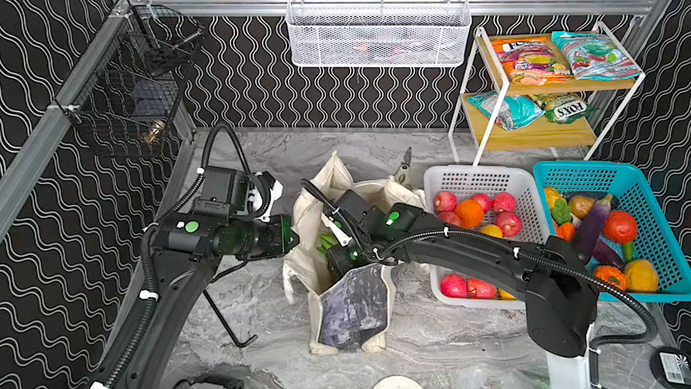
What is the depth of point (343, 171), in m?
0.814
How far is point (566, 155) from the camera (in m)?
1.176
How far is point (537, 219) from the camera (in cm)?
93.4
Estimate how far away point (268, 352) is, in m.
0.844
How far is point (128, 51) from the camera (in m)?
0.983
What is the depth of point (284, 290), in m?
0.715
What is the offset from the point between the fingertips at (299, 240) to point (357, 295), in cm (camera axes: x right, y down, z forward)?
10.7, 9.3, -2.7
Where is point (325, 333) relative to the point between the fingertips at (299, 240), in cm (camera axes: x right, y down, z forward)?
4.8, 16.9, -0.4
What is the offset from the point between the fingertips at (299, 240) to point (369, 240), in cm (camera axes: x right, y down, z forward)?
12.7, -2.1, -13.3
